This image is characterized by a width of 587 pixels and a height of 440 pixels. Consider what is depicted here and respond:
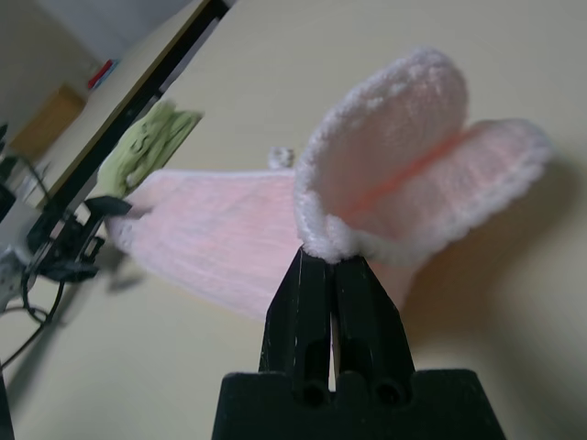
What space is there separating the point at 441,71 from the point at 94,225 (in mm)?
423

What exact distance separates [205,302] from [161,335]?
52 millimetres

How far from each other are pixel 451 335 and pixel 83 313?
41.9cm

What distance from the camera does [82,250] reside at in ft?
1.36

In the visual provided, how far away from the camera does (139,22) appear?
6.542ft

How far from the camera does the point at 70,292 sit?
1.627 feet

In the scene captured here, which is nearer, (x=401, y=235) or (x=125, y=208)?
(x=401, y=235)

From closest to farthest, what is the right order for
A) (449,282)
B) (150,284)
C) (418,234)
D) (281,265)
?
(418,234), (449,282), (281,265), (150,284)

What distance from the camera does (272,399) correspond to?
0.205ft

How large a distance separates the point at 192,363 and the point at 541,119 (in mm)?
284

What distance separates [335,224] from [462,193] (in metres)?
0.07

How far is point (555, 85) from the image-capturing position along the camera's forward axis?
221mm

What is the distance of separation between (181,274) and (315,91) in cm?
24.5

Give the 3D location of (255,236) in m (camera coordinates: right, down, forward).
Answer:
(-0.027, 0.011, 0.291)

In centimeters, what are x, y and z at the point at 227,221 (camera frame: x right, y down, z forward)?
(-5.7, 0.0, 32.7)

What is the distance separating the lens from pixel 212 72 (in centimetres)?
72.3

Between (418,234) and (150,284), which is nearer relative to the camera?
(418,234)

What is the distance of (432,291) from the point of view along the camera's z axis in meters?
0.19

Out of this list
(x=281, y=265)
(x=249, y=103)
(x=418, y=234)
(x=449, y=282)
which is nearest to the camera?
(x=418, y=234)

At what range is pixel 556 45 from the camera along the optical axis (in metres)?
0.24

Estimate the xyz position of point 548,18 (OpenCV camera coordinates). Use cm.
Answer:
(18.6, -14.6, 25.7)

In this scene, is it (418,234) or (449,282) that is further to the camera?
(449,282)

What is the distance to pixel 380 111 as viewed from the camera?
0.14 meters
